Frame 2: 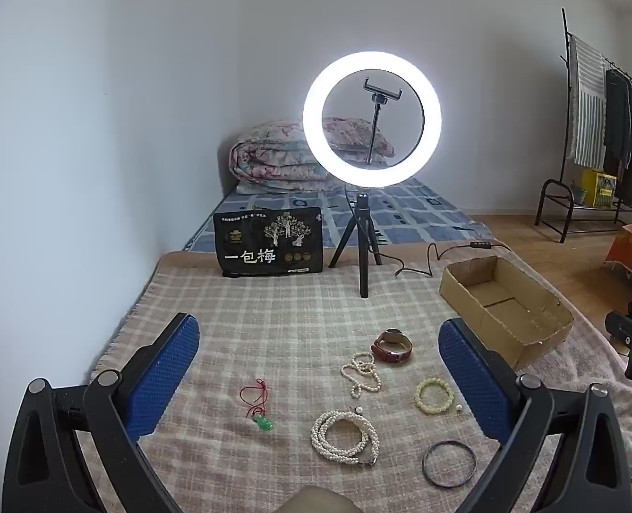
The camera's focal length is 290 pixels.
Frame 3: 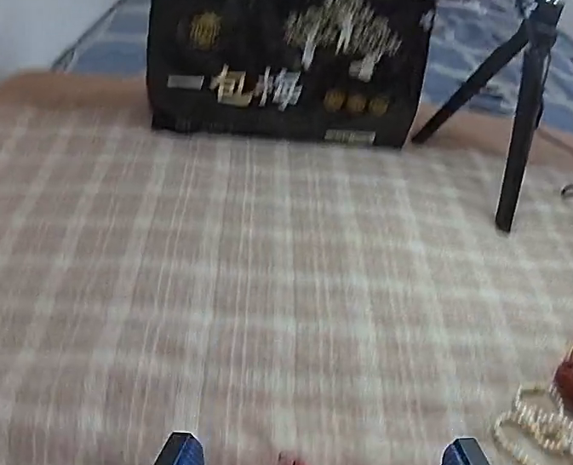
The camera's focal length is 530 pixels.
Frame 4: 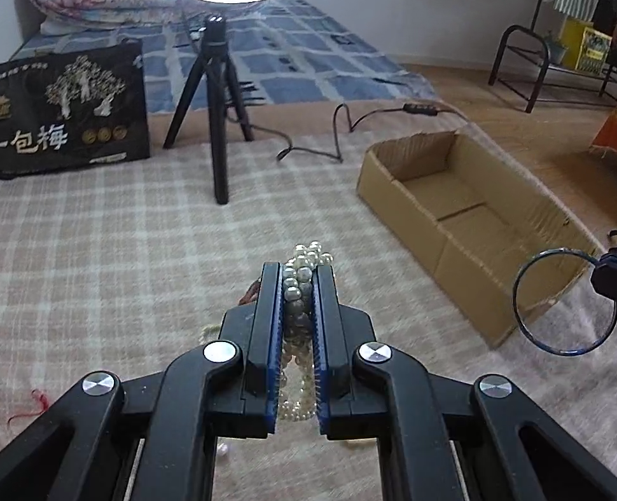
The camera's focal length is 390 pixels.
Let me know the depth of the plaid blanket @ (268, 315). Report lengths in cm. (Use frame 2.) roughly 52.3 centimeters
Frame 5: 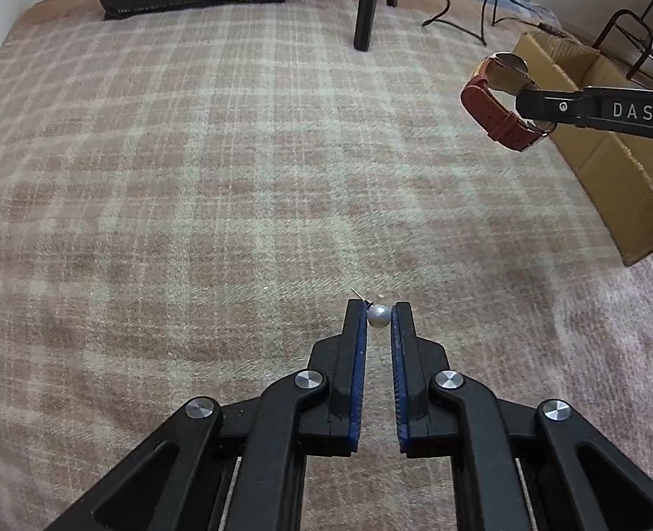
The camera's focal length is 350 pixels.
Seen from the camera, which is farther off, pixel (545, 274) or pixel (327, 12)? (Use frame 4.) pixel (327, 12)
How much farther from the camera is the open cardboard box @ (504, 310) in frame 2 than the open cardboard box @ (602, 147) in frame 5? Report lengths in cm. 27.8 centimeters
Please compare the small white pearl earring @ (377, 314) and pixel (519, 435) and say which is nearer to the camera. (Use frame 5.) pixel (519, 435)
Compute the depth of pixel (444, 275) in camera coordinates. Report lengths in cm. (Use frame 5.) roughly 19.3 centimeters
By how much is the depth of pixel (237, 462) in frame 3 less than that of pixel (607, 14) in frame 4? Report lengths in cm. 130.0 centimeters
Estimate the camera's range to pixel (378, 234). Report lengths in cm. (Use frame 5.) roughly 19.9 centimeters
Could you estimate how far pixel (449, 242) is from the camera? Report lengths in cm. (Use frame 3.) roughly 38.3 centimeters
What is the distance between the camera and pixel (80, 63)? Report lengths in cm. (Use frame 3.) roughly 60.7 centimeters
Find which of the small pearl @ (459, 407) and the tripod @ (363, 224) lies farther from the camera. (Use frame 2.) the tripod
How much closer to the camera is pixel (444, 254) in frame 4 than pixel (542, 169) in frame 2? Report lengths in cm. 137.1 centimeters
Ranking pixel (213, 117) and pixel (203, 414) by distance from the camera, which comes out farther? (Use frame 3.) pixel (213, 117)
